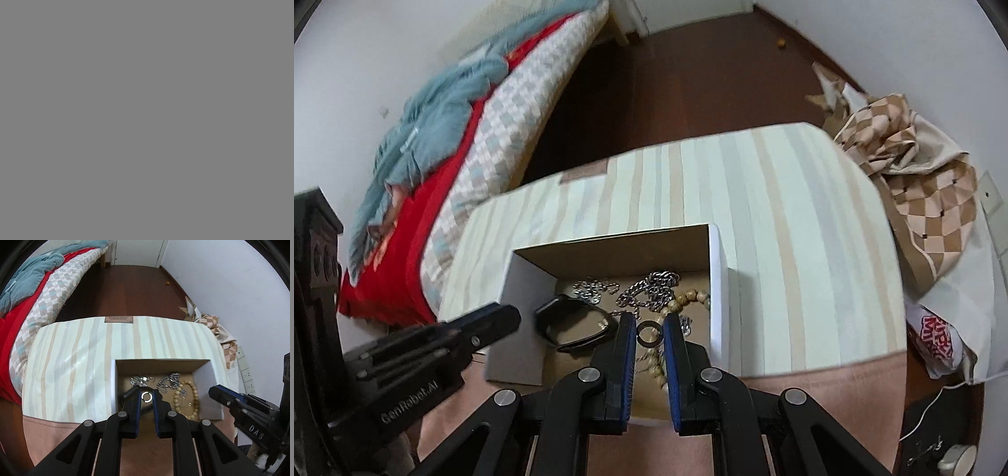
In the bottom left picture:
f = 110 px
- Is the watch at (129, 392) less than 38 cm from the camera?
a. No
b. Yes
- b.
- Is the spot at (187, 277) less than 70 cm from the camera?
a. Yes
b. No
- b.
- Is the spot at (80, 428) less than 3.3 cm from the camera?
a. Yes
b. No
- b.
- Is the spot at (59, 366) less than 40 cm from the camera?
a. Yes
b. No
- a.
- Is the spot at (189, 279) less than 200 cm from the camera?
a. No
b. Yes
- b.
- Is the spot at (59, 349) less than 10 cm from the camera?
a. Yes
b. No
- b.
